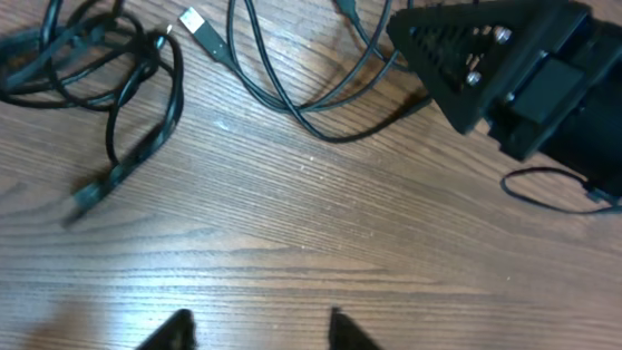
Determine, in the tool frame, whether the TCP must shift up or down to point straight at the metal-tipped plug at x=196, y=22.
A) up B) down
A
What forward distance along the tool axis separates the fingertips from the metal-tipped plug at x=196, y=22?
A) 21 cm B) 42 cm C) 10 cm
A
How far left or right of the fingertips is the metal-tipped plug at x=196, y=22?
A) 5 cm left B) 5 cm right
A
